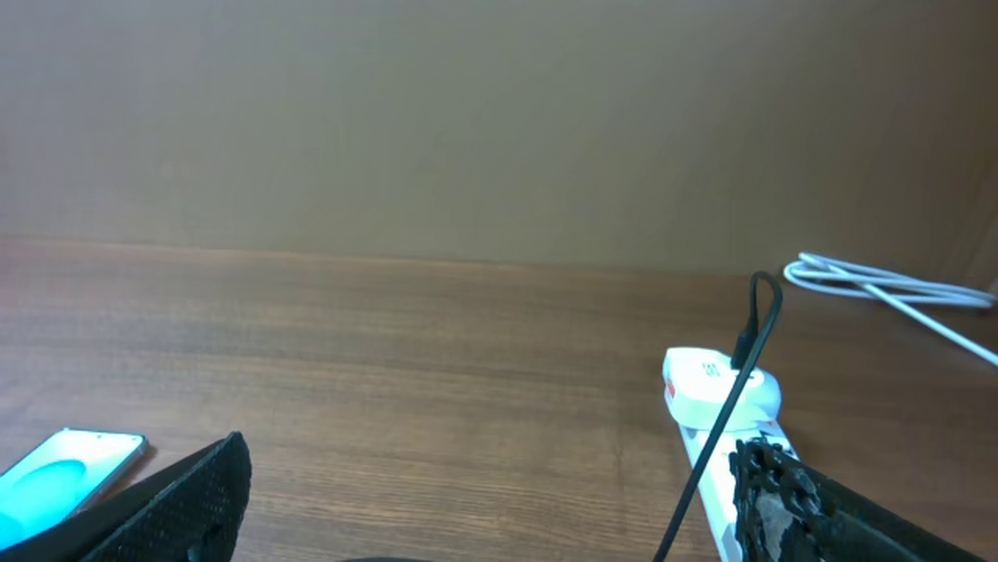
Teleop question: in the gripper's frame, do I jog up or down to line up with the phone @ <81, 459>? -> down
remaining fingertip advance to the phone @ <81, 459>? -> 0.172 m
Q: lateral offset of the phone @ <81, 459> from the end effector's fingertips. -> 0.267 m to the left
